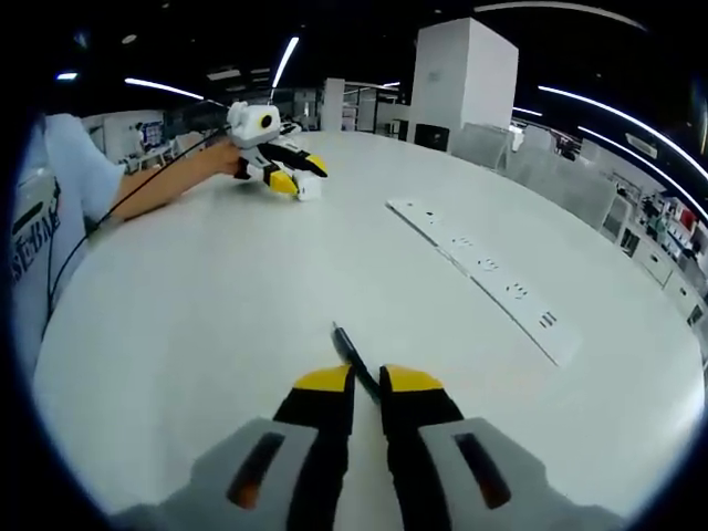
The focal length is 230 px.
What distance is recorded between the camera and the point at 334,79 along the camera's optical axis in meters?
4.746

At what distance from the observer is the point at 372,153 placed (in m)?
0.732

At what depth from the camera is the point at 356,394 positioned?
0.114 meters

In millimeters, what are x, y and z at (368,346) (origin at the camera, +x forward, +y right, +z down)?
(142, 2, 51)

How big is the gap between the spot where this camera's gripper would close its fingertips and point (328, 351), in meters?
0.036

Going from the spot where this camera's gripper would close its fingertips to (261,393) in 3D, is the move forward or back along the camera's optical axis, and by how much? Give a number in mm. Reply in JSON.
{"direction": "back", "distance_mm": 20}

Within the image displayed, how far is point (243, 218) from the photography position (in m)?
0.278

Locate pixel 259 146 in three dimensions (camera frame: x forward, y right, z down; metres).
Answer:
(0.325, -0.178, -0.200)

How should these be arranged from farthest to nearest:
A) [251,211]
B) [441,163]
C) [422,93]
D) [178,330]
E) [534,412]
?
[422,93], [441,163], [251,211], [178,330], [534,412]

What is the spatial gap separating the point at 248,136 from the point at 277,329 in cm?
31.3

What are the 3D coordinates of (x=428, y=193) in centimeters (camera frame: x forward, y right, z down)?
(40.2, 11.4, -13.3)

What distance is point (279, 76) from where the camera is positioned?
422.8cm

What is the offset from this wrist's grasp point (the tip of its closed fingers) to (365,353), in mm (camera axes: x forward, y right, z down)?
(10, -12, -1)

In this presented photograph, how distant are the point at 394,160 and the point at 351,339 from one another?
62.2 cm

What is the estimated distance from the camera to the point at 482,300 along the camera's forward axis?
0.600 feet

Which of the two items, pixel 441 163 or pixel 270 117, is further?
pixel 441 163

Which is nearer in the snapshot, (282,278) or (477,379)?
(477,379)

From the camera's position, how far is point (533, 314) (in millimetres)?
167

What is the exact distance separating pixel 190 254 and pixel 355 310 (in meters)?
0.195

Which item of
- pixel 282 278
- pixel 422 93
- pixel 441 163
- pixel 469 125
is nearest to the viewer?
pixel 282 278

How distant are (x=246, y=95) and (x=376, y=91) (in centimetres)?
342.2

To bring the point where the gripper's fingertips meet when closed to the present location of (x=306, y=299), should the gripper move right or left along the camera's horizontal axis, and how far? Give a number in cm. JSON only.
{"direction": "left", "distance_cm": 5.6}

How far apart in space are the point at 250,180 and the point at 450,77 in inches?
118.92

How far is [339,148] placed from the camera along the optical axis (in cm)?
79.6

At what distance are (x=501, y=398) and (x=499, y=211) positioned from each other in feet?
1.191

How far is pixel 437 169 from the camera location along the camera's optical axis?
60.4cm
